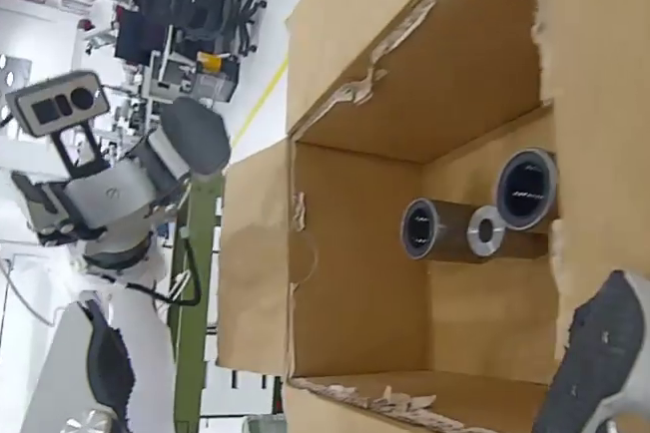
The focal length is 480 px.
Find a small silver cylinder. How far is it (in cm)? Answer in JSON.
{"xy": [432, 230], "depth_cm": 39.1}
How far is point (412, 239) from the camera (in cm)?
41.1
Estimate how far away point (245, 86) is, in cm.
391.1
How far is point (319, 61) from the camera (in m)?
0.384
